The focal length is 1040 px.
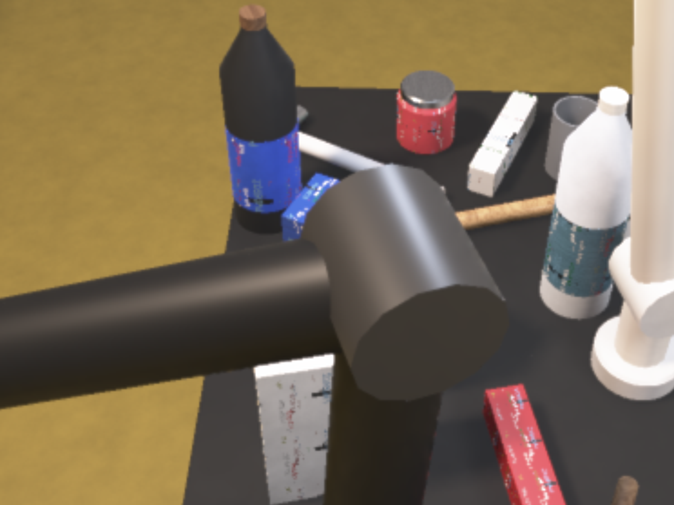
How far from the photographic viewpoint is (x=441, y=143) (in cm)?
146.8

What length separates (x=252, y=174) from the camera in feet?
4.275

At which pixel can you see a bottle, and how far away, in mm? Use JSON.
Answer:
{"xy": [589, 210], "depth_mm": 1133}

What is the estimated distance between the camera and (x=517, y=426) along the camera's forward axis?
1.106m

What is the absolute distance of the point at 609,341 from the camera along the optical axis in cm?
119.0

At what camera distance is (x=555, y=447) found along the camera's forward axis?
3.720 ft

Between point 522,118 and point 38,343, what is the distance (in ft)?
3.028

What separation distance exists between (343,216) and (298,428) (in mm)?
432

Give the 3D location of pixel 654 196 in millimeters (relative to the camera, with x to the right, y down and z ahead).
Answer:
(304, -53, 968)

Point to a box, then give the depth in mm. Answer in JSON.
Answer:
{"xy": [528, 475], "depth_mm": 1064}

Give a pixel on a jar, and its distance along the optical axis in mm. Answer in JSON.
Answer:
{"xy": [426, 113], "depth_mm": 1424}

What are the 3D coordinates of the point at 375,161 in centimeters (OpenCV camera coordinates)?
(5.4, -12.5, 143.7)

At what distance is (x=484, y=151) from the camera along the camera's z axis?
1.419 meters

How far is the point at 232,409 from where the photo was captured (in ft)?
3.887

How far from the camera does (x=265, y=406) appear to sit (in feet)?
3.217
